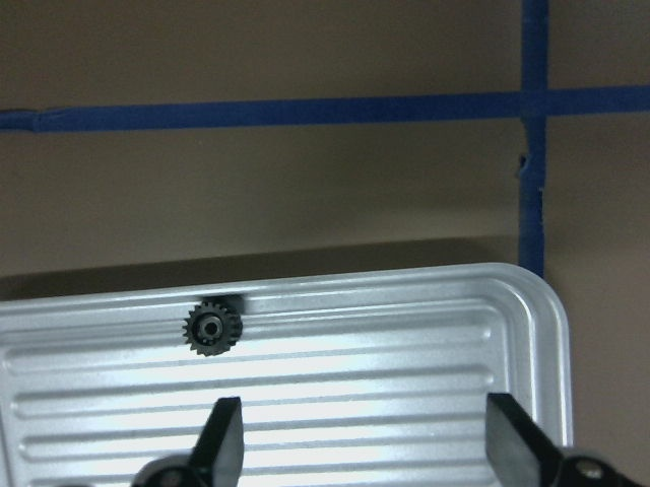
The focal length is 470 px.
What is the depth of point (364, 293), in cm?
19.1
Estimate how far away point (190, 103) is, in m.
0.191
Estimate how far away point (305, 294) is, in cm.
19.3
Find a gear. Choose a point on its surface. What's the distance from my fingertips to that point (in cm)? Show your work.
Where the fingertips would meet: at (361, 413), depth ≈ 16.0 cm
Gear: at (213, 329), depth ≈ 19.0 cm
Ahead = object depth - fingertip depth = 19.0 - 16.0 = 3.0 cm
Right of the fingertips ≈ -5.7 cm
Down from the fingertips ≈ -2.3 cm
Distance = √(ahead² + right² + down²) = √(3.0² + (-5.7)² + (-2.3)²) = 6.8 cm
